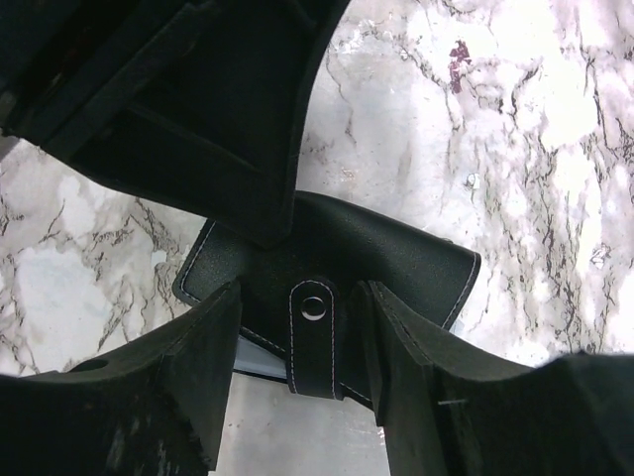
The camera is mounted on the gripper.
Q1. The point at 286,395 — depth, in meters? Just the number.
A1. 0.172

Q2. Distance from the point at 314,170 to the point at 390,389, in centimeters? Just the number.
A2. 10.4

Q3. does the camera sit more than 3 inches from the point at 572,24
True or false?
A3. true

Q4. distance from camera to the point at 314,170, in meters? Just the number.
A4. 0.177

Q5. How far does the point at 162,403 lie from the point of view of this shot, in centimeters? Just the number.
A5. 7.6

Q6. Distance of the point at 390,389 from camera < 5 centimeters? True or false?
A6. false

